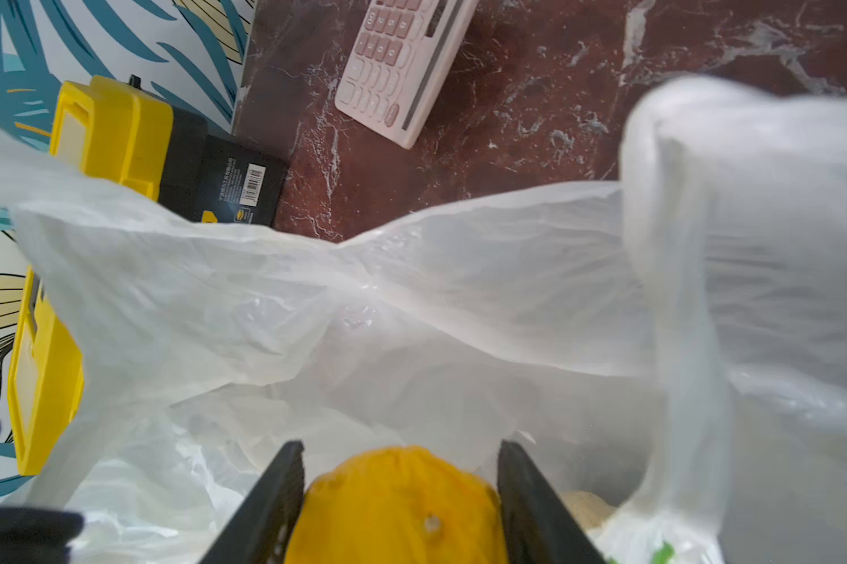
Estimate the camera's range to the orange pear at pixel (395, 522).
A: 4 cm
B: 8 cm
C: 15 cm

B: 8 cm

